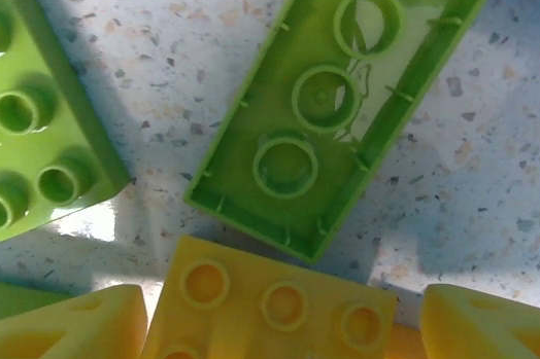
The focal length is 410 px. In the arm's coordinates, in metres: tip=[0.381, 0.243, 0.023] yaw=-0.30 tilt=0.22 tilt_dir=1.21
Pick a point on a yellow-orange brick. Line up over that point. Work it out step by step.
Yellow-orange brick: pixel (264, 330)
Going straight down, the gripper lands at: (282, 303)
Gap right in the image ≈ -0.004 m
Gap up in the image ≈ 0.000 m
Image right, in the arm's axes = (cos(yaw), sin(yaw)) = (cos(-0.30), sin(-0.30)) = (0.955, -0.296)
Image up, in the arm's axes = (-sin(yaw), cos(yaw)) = (0.296, 0.955)
Move = gap right × image right + gap up × image up = -0.004 × (0.955, -0.296) + 0.000 × (0.296, 0.955) = (-0.004, 0.001) m
New position = tip + move = (0.381, 0.243) + (-0.004, 0.001) = (0.377, 0.244) m
Length of the move = √((-0.004)² + 0.001²) = 0.004 m
Lined up before the move (within 0.02 m)? 0.004 < 0.02, so yes
